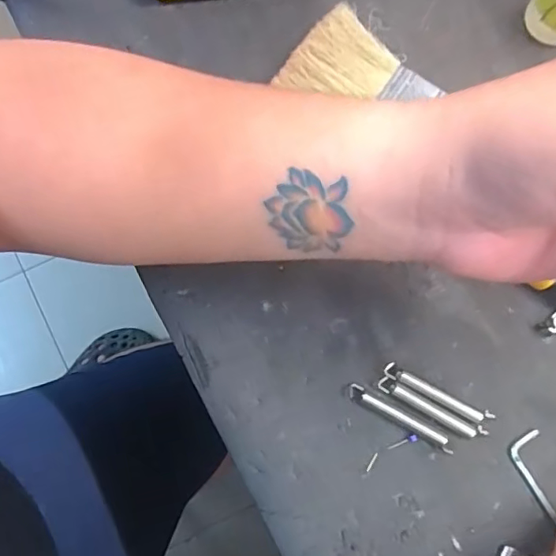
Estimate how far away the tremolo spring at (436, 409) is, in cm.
29.6
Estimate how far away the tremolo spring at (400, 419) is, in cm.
29.5
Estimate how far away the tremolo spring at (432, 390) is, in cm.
29.8
